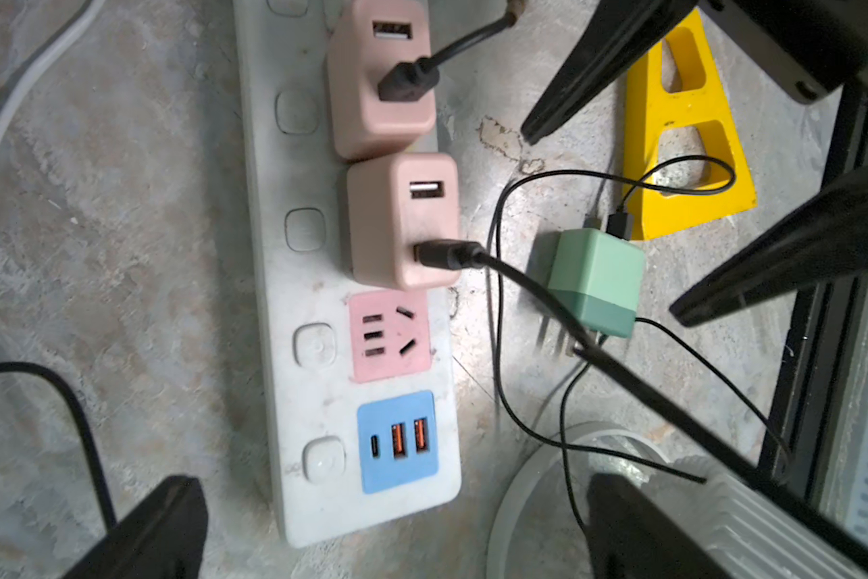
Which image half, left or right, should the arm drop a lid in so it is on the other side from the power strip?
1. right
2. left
1.
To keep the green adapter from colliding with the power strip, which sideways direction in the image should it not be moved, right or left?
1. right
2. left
2.
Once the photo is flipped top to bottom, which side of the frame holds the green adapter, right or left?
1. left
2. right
2.
